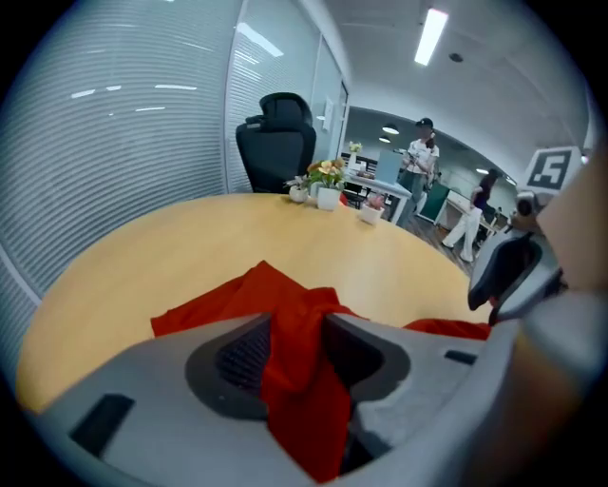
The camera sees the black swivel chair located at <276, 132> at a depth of 496 millimeters.
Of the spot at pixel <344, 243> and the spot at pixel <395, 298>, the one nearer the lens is the spot at pixel <395, 298>.
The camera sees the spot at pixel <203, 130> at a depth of 510 millimeters.
